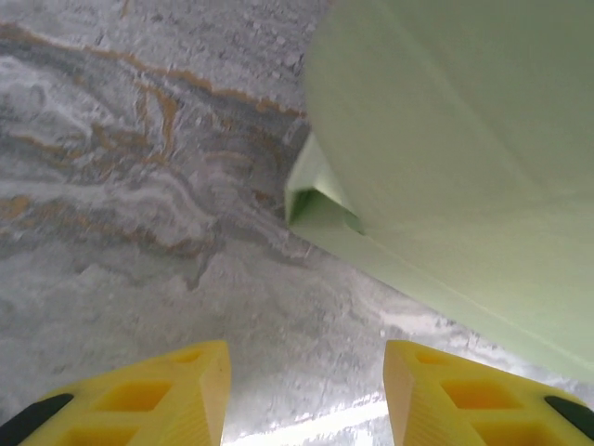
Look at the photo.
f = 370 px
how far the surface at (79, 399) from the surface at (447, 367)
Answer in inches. 2.7 inches
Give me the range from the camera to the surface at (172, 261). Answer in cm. 11.1 centimetres
